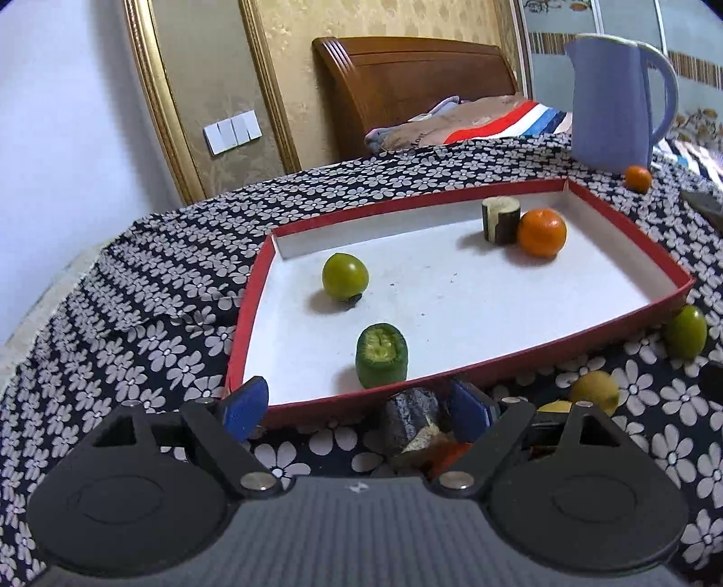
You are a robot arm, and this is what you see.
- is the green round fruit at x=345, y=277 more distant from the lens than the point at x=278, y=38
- no
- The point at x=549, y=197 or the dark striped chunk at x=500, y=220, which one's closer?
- the dark striped chunk at x=500, y=220
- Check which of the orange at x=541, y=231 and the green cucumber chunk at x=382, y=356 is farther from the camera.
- the orange
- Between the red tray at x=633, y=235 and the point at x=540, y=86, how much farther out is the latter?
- 229.0 cm
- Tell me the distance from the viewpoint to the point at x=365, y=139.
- 108.9 cm
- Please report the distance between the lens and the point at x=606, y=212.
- 24.8 cm
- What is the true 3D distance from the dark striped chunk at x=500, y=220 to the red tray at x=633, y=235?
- 12.7 cm
